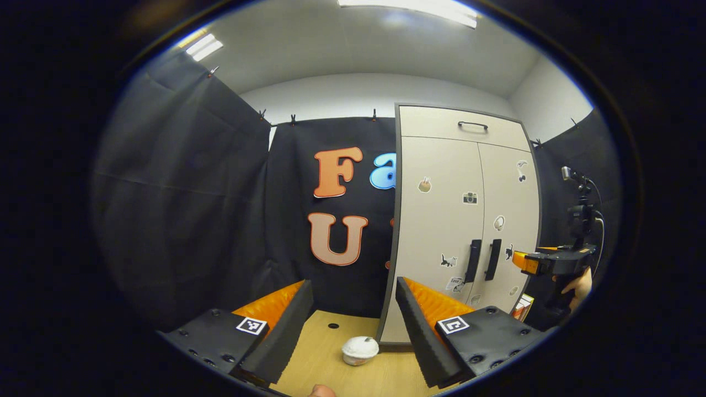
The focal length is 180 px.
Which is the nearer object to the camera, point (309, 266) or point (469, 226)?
point (469, 226)

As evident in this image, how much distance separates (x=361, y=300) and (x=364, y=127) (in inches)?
50.58

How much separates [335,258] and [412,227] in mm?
676

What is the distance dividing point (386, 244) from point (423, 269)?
51.6 centimetres

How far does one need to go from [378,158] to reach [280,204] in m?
0.71

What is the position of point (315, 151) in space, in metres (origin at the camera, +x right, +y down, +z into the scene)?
(-0.245, -0.376, 1.126)

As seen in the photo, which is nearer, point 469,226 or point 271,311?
point 271,311

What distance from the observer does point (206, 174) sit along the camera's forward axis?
594 mm

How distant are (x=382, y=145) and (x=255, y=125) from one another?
2.838ft

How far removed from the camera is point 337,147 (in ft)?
3.62

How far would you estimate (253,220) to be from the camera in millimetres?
962

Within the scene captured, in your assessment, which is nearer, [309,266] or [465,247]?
[465,247]

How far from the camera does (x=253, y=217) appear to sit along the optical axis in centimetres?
96.4

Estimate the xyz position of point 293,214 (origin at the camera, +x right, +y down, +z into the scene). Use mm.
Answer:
(-382, 100, 1105)

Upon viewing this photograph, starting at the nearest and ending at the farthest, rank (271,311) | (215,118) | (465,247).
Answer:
1. (271,311)
2. (465,247)
3. (215,118)

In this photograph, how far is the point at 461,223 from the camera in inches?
17.26

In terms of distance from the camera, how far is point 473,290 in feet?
1.28

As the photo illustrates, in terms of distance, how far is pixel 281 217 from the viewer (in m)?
1.09

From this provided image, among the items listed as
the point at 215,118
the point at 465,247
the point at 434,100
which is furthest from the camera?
the point at 434,100

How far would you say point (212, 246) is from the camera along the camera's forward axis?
0.60 m

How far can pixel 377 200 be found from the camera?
1.00 metres

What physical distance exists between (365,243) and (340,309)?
56.1cm

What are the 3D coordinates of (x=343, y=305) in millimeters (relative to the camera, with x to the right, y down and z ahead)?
(-55, 786, 973)
